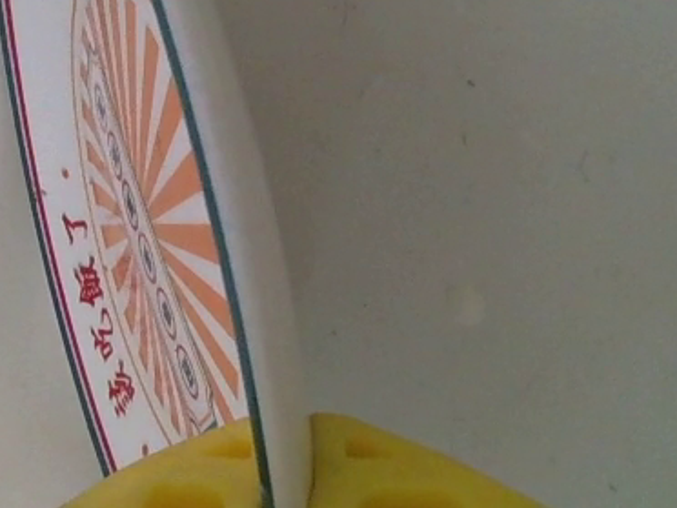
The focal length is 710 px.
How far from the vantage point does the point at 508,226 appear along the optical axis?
0.13 m

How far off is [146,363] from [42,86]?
0.08m

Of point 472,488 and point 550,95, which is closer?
point 472,488

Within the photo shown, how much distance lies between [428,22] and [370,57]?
1.4 cm

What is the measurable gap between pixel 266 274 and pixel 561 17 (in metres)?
0.08

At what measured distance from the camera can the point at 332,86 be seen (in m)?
0.14

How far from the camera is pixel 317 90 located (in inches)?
5.75

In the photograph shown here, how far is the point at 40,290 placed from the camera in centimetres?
20.5

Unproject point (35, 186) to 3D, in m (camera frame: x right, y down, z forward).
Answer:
(-0.086, -0.019, 0.196)

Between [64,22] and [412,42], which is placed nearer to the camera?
[412,42]

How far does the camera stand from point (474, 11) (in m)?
0.13

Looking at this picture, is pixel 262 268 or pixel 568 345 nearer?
pixel 262 268

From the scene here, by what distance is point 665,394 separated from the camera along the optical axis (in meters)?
0.12

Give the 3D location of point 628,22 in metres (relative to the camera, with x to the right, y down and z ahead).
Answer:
(0.047, -0.037, 0.114)

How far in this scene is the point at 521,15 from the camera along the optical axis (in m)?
0.12

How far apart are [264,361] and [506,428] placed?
9.1 centimetres

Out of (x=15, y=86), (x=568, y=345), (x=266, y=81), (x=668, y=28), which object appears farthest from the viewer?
(x=15, y=86)

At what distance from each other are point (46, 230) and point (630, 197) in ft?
0.50

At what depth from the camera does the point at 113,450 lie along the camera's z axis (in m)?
0.20

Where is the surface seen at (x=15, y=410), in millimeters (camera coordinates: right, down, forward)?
(-90, 43, 198)

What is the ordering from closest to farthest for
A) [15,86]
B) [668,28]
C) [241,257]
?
[241,257]
[668,28]
[15,86]

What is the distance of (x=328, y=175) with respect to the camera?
0.15m

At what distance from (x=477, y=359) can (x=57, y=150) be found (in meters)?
0.12
